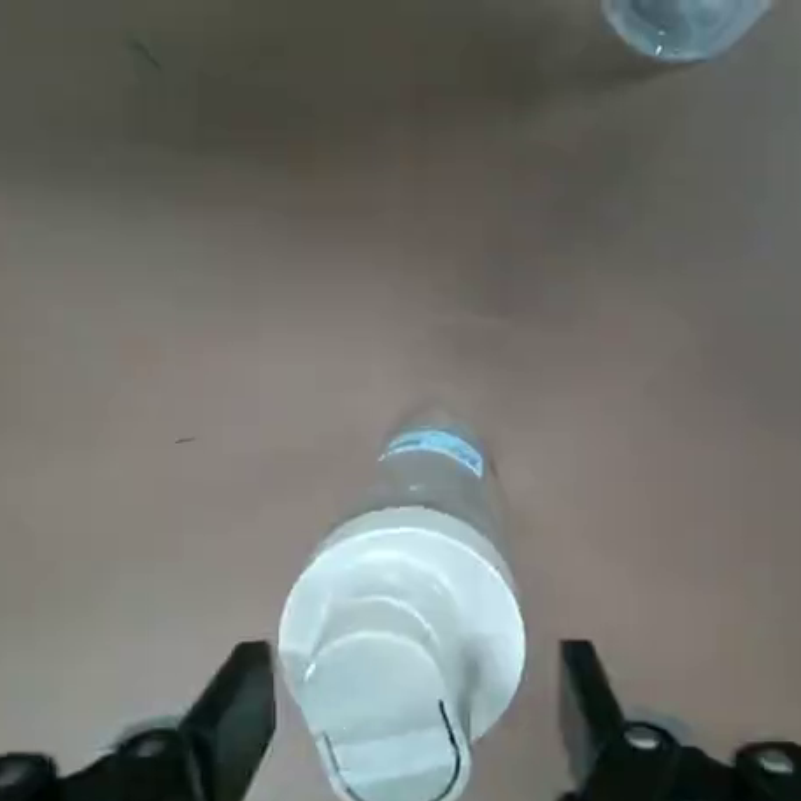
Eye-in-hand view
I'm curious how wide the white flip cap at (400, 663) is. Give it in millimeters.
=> 58
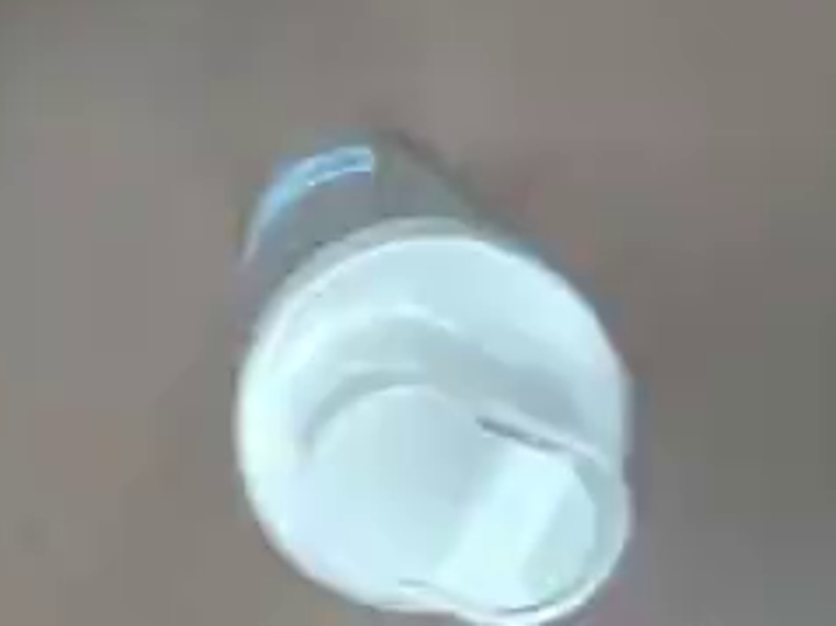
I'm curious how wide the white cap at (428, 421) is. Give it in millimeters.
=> 58
